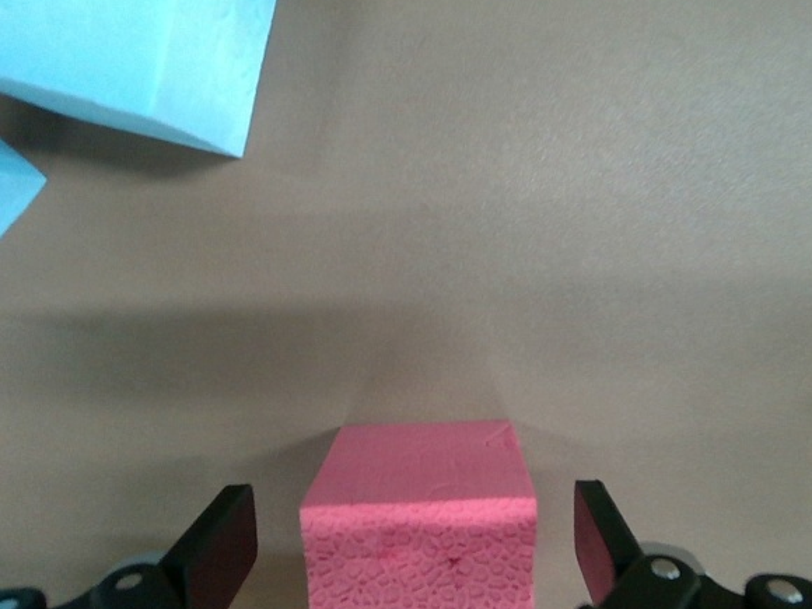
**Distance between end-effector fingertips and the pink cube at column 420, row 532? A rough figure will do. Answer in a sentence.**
Distance is 3 cm.

